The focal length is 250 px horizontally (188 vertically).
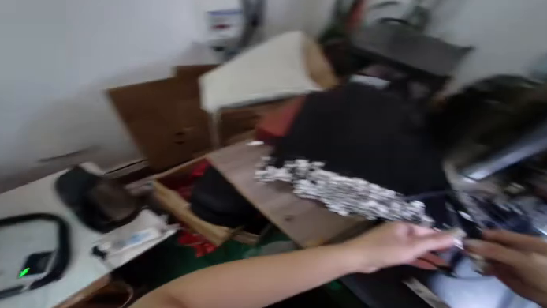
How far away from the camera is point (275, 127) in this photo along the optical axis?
17.78 inches

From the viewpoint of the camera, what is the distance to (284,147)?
409 millimetres

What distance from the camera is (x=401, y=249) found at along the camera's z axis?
0.237m

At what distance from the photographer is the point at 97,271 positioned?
0.597 meters

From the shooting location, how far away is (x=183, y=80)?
0.979m

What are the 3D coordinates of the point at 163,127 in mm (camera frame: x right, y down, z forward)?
(-434, -128, 1039)

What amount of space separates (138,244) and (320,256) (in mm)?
650

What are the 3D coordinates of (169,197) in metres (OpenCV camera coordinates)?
(-0.306, 0.170, 0.703)

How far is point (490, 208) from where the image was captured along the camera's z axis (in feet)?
1.345

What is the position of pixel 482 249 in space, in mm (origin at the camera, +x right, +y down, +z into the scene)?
(244, 145, 254)

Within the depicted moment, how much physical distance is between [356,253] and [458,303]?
0.695ft

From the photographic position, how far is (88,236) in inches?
25.19

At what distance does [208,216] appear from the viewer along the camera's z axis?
25.76 inches

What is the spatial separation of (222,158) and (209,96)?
0.406 m

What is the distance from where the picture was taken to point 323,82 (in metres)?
0.814
